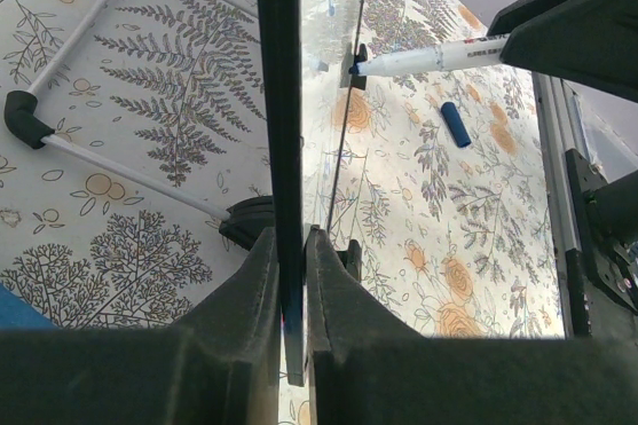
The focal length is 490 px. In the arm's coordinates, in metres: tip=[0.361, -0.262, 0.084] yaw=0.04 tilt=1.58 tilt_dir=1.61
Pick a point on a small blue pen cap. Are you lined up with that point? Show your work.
Small blue pen cap: at (456, 123)
Spot straight below the gripper: (188, 327)
Gap right in the picture ≈ 0.214 m
Gap up in the picture ≈ 0.237 m
Picture right, in the arm's axes = (cos(yaw), sin(yaw)) = (cos(0.04), sin(0.04)) = (0.999, 0.040)
Picture up, in the arm's axes = (-sin(yaw), cos(yaw)) = (-0.040, 0.999)
Move = gap right × picture right + gap up × picture up = 0.214 × (0.999, 0.040) + 0.237 × (-0.040, 0.999) = (0.204, 0.245) m
Goal = tip + move = (0.361, -0.262) + (0.204, 0.245) = (0.565, -0.017) m
Length of the move = √(0.204² + 0.245²) = 0.319 m
Lined up (within 0.02 m)? 0.319 ≥ 0.02, so no
